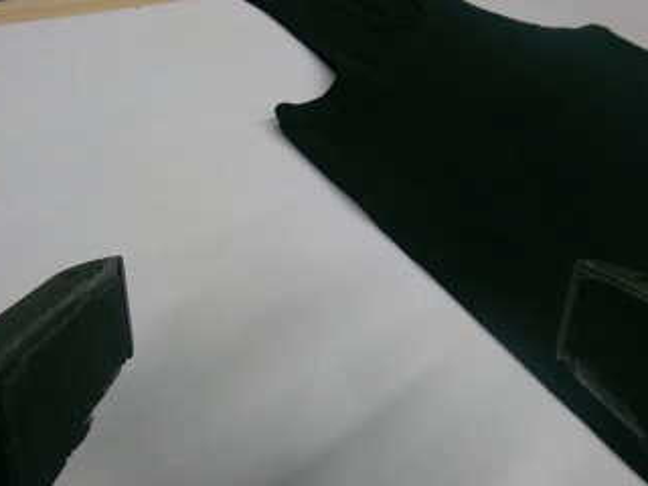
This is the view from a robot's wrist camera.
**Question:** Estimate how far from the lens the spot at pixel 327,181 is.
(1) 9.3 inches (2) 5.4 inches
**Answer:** 1

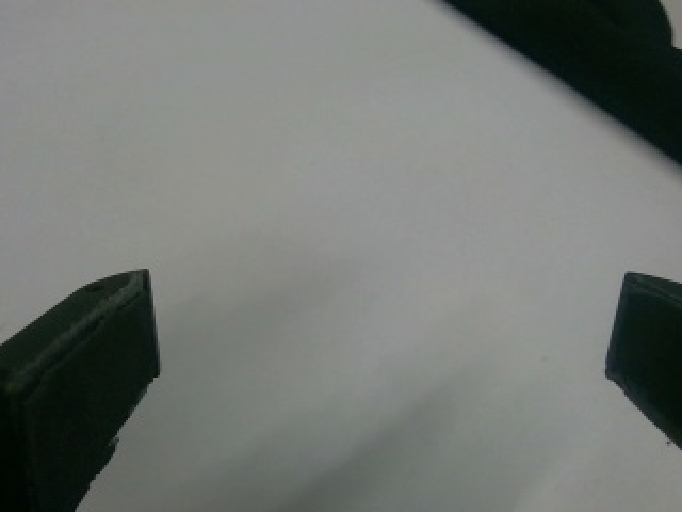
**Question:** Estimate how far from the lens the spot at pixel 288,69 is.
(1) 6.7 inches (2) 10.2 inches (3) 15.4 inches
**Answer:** 2

